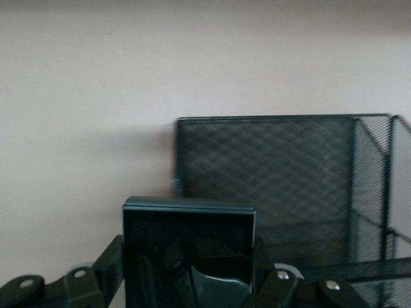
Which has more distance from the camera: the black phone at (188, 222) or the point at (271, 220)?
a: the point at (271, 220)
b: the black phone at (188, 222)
a

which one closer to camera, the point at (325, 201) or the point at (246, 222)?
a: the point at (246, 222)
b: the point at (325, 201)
a

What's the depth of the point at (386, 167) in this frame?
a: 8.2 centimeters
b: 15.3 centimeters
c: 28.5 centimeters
c

